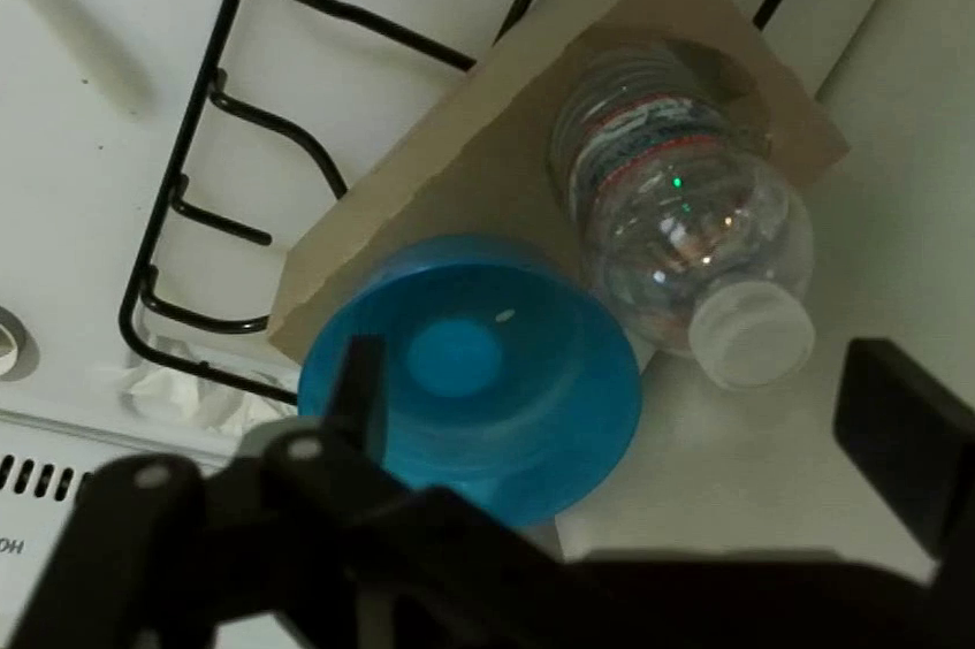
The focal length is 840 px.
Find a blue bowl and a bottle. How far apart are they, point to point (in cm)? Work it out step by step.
Blue bowl: at (474, 380), depth ≈ 34.6 cm
Bottle: at (686, 197), depth ≈ 24.4 cm
Difference in the image plane ≈ 8.7 cm
Depth difference = 34.6 - 24.4 = 10.2 cm
Straight-line distance = sqrt(difference in the image plane^2 + depth difference^2) = sqrt(8.7^2 + 10.2^2) = 13.4 cm
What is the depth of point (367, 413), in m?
0.128
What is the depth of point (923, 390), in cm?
13.4
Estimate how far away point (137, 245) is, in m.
0.449
